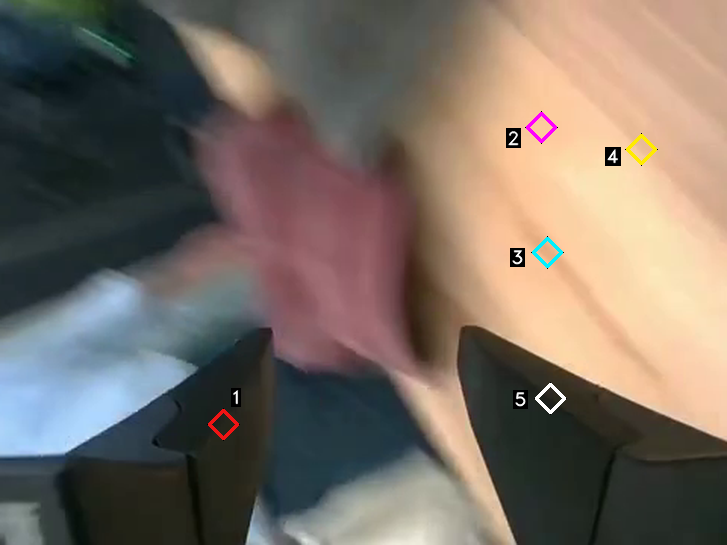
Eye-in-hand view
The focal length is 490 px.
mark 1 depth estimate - 66 mm
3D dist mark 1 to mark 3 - 141 mm
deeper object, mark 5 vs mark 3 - mark 3
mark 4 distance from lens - 135 mm
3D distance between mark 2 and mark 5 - 109 mm
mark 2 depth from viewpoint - 158 mm
